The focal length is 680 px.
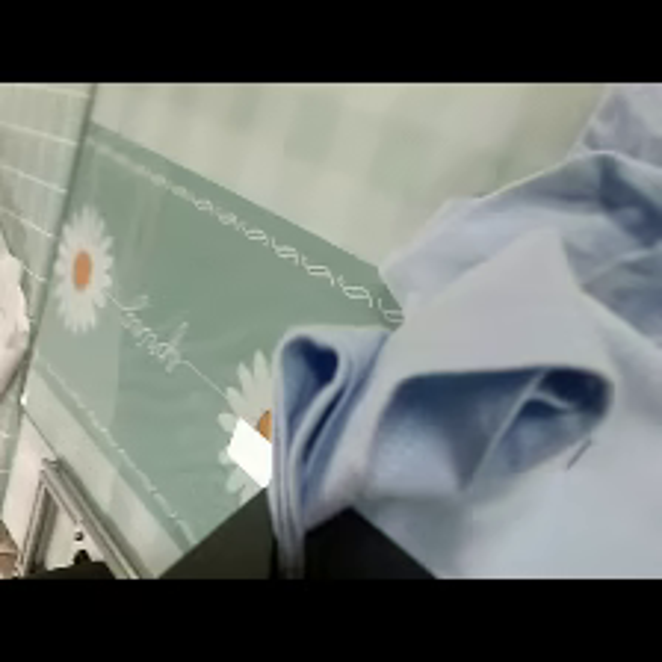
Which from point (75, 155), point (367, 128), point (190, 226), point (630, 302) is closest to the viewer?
point (630, 302)

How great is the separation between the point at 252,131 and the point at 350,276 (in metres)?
0.147

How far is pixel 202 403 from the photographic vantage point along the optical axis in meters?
0.529

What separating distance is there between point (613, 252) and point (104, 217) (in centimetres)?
49.0

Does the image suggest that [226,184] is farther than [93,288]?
No

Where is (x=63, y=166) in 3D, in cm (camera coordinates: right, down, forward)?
(-23.8, -21.4, 72.2)

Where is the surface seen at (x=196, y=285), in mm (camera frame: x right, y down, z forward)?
(-72, -65, 534)

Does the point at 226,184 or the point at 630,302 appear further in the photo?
the point at 226,184

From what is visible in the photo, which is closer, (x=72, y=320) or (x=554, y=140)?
(x=554, y=140)

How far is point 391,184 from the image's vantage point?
38.5 cm

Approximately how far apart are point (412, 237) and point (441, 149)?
1.90 inches

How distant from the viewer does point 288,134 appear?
1.480 feet

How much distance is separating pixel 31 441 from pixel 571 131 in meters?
0.676

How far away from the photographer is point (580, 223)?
295mm

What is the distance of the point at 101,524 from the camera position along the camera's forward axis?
25.90 inches

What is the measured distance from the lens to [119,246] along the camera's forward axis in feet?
2.063

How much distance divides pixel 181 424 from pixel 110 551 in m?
0.164

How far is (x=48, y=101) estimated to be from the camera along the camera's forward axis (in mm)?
750

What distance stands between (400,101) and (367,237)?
77 mm

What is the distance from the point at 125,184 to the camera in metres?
0.619

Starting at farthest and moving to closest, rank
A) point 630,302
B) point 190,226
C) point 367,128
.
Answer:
point 190,226, point 367,128, point 630,302

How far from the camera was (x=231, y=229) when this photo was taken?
498mm

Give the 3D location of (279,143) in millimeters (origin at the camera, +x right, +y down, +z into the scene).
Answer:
(-5, -152, 458)
